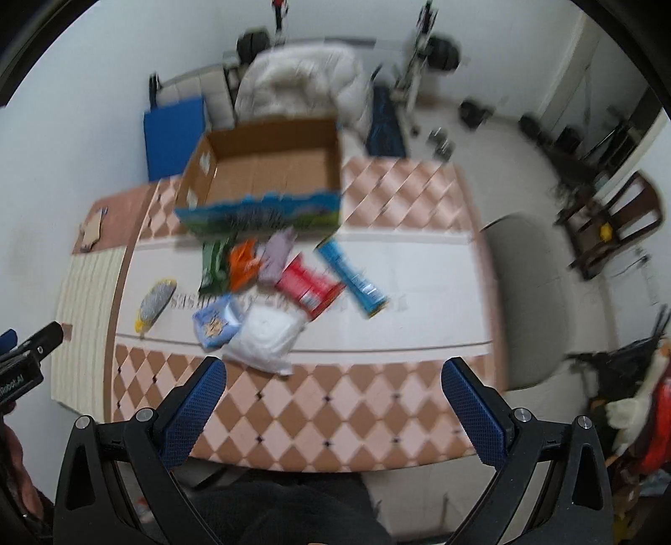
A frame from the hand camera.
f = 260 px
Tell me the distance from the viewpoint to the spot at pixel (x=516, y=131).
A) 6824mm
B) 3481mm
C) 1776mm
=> C
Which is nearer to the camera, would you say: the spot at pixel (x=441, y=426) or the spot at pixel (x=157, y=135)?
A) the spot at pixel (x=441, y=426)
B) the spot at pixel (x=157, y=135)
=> A
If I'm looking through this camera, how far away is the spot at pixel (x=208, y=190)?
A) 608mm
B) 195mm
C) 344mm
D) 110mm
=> A
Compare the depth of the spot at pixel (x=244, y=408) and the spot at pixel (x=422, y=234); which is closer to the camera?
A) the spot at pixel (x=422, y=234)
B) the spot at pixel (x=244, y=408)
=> B
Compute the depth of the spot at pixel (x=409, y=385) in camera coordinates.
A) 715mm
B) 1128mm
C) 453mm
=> C
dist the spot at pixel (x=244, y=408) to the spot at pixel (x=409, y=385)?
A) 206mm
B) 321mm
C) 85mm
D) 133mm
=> B
